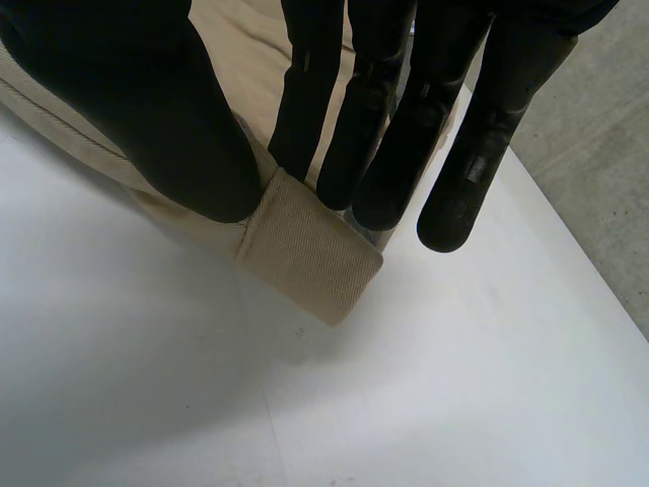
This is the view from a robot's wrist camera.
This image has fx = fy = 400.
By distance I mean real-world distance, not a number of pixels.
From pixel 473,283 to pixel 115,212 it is 21.6cm.
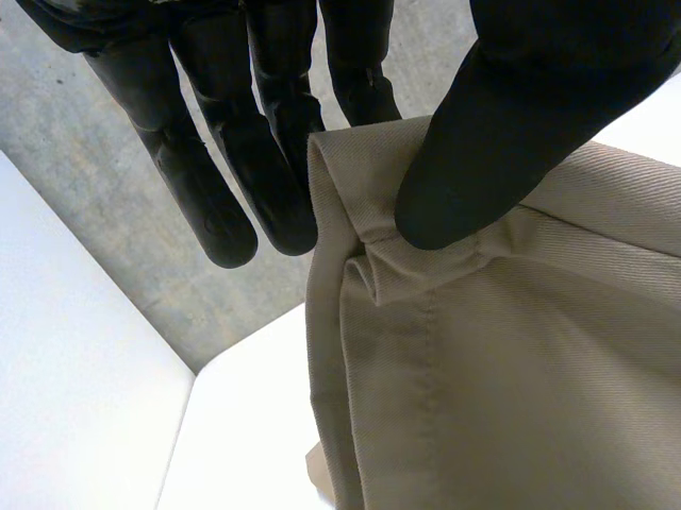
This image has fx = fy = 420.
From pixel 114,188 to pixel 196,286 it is 19.5cm.
